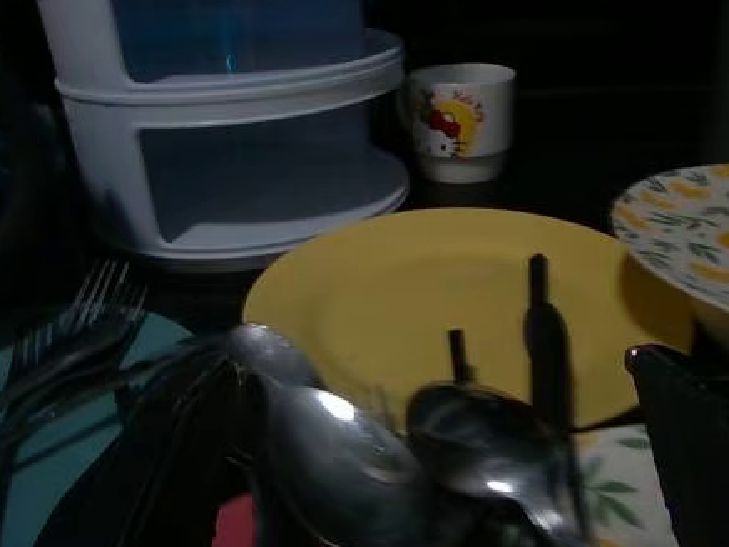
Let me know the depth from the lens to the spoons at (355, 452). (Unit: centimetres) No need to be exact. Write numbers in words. twenty-three centimetres
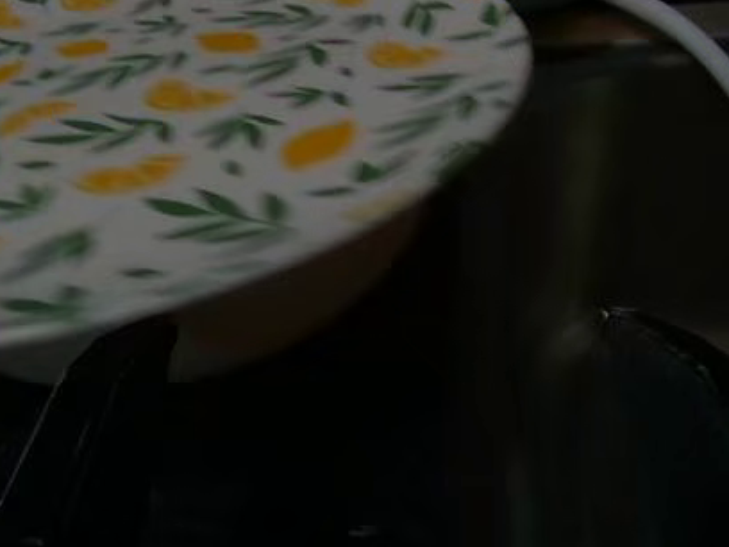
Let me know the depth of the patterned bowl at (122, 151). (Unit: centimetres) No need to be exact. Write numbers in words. eighteen centimetres
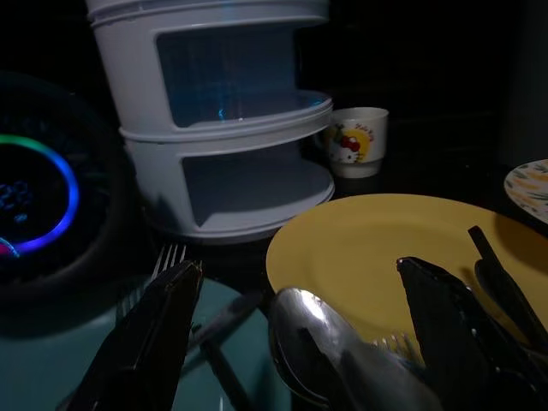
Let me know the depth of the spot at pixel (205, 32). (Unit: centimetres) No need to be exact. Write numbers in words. twenty-nine centimetres
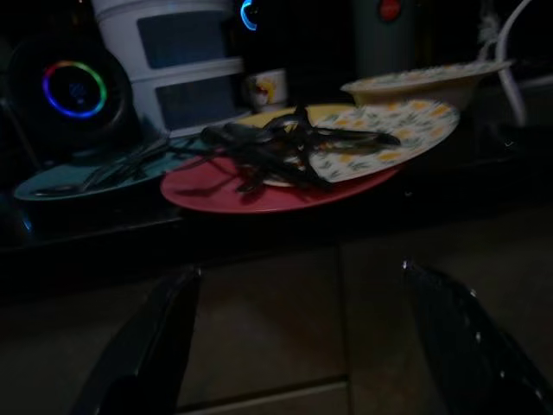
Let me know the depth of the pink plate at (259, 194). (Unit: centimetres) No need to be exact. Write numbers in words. thirty centimetres
